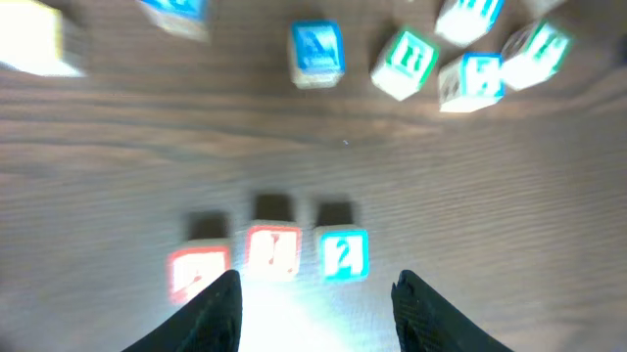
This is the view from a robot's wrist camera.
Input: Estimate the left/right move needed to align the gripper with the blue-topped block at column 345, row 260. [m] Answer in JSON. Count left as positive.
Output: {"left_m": -0.019}
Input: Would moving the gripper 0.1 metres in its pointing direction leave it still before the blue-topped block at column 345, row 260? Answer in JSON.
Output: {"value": false}
